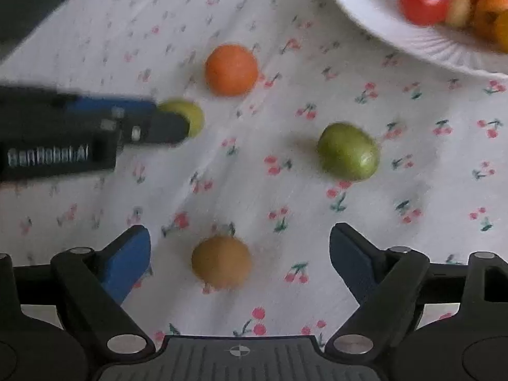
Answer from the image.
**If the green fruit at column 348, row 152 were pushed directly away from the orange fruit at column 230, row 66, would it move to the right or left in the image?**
right

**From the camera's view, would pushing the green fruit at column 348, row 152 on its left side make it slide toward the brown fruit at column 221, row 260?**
no

